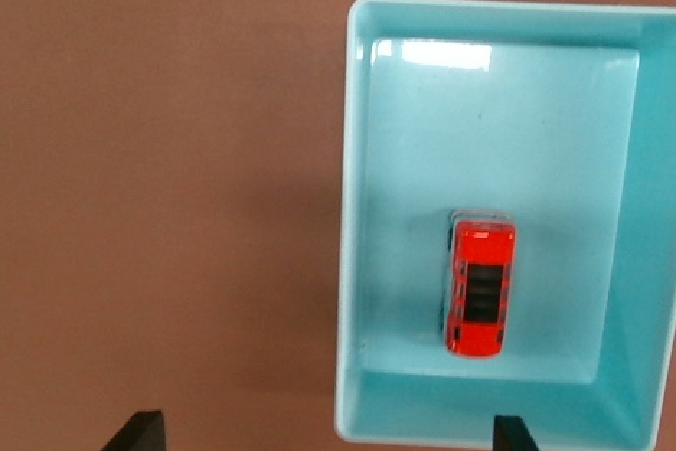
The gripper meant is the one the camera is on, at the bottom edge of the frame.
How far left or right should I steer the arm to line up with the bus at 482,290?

I'd say 10.1 centimetres to the right.

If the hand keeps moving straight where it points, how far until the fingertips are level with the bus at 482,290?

I'd say 27.4 centimetres.

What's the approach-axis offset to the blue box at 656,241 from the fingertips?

25.6 centimetres in the pointing direction.

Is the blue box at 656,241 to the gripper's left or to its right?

Right!

